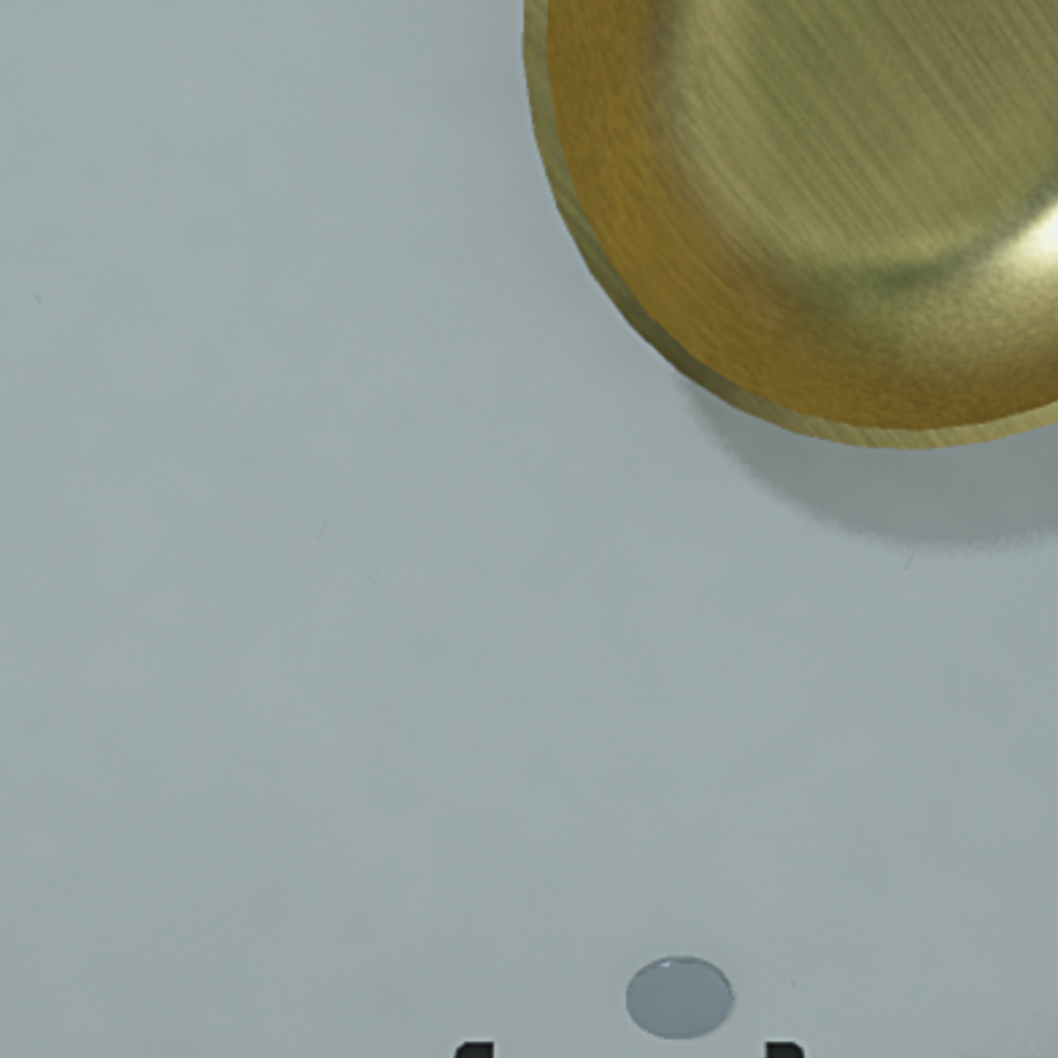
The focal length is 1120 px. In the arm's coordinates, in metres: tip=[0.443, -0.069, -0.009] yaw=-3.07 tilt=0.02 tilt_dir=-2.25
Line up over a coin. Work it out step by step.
Coin: at (678, 997)
Spot straight below the gripper: (623, 651)
Offset right in the image ≈ 0.012 m
Offset up in the image ≈ -0.086 m
Image right, in the arm's axes = (cos(yaw), sin(yaw)) = (cos(-3.07), sin(-3.07)) = (-0.997, -0.072)
Image up, in the arm's axes = (-sin(yaw), cos(yaw)) = (0.072, -0.997)
Move = offset right · image right + offset up · image up = 0.012 · (-0.997, -0.072) + (-0.086) · (0.072, -0.997) = (-0.018, 0.085) m
New position = tip + move = (0.443, -0.069) + (-0.018, 0.085) = (0.425, 0.016) m
Distance to move = √((-0.018)² + 0.085²) = 0.087 m
Lined up before moving (within 0.02 m)? 0.087 ≥ 0.02, so no
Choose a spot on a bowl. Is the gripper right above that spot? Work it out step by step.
Bowl: at (948, 79)
Spot straight below the gripper: (623, 651)
Offset right in the image ≈ 0.048 m
Offset up in the image ≈ 0.099 m
Image right, in the arm's axes = (cos(yaw), sin(yaw)) = (cos(-3.07), sin(-3.07)) = (-0.997, -0.072)
Image up, in the arm's axes = (-sin(yaw), cos(yaw)) = (0.072, -0.997)
Move = offset right · image right + offset up · image up = 0.048 · (-0.997, -0.072) + 0.099 · (0.072, -0.997) = (-0.041, -0.102) m
New position = tip + move = (0.443, -0.069) + (-0.041, -0.102) = (0.402, -0.171) m
Distance to move = √((-0.041)² + (-0.102)²) = 0.110 m
Lined up (within 0.02 m)? 0.110 ≥ 0.02, so no
